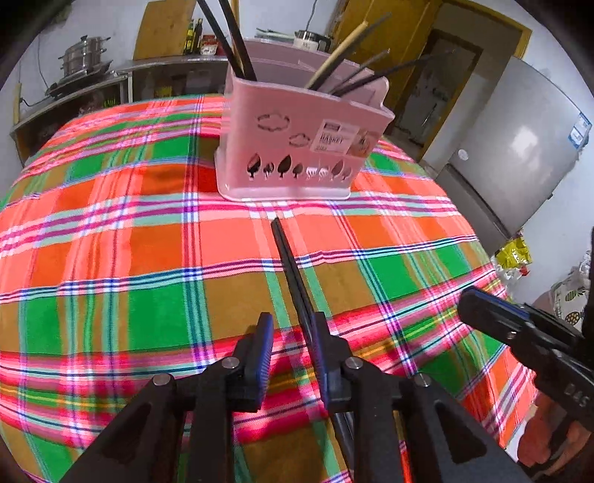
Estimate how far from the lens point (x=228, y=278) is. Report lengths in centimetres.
15.2 centimetres

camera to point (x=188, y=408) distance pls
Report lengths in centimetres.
6.0 centimetres

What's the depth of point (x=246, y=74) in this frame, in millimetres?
117 millimetres

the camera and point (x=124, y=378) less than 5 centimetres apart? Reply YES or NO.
NO

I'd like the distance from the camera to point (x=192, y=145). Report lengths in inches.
8.6 inches

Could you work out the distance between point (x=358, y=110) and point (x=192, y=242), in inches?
6.6 inches

